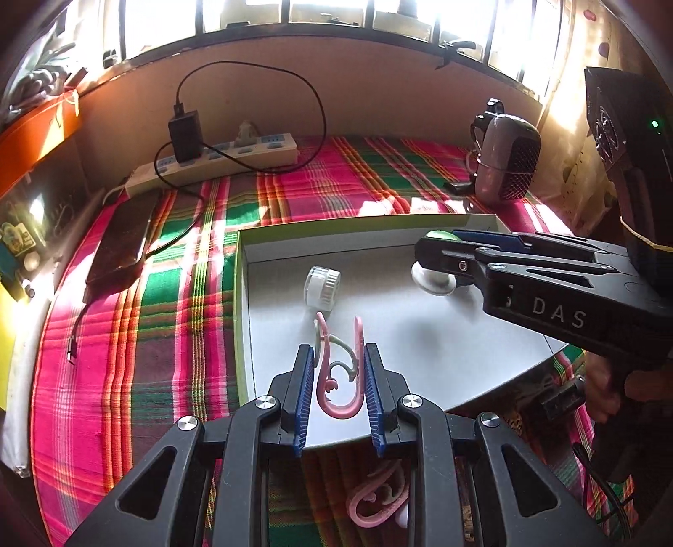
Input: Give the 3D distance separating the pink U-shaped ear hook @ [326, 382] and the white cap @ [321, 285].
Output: Best guess: 6.5 cm.
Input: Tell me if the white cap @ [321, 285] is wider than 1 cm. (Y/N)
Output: Y
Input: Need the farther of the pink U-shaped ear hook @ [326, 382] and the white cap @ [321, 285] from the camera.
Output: The white cap is more distant.
